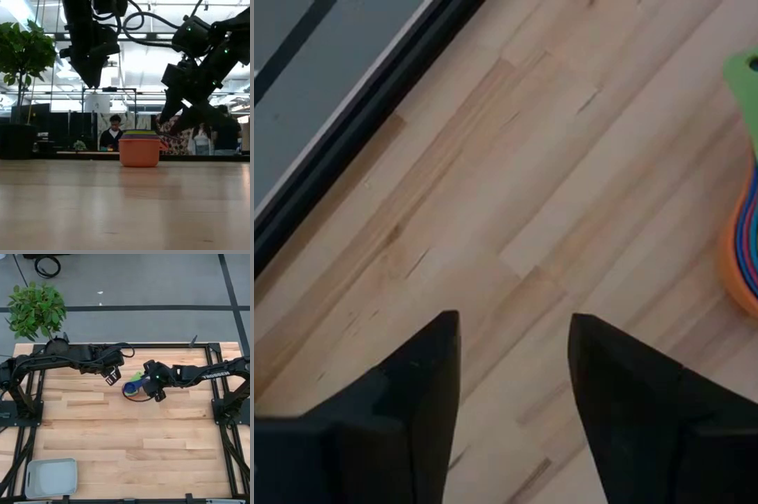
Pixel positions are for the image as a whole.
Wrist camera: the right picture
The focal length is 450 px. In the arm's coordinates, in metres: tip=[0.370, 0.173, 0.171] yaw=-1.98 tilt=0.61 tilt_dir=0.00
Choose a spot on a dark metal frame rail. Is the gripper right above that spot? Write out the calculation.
Dark metal frame rail: pixel (322, 166)
Going straight down, the gripper lands at: (577, 344)
Error right in the image ≈ -0.171 m
Error up in the image ≈ 0.125 m
Image right, in the arm's axes = (cos(yaw), sin(yaw)) = (cos(-1.98), sin(-1.98)) = (-0.398, -0.917)
Image up, in the arm's axes = (-sin(yaw), cos(yaw)) = (0.917, -0.398)
Move = error right × image right + error up × image up = -0.171 × (-0.398, -0.917) + 0.125 × (0.917, -0.398) = (0.183, 0.107) m
Target = tip + move = (0.370, 0.173) + (0.183, 0.107) = (0.553, 0.280) m
Distance to move = √(0.183² + 0.107²) = 0.212 m
Lined up (within 0.02 m)? 0.212 ≥ 0.02, so no
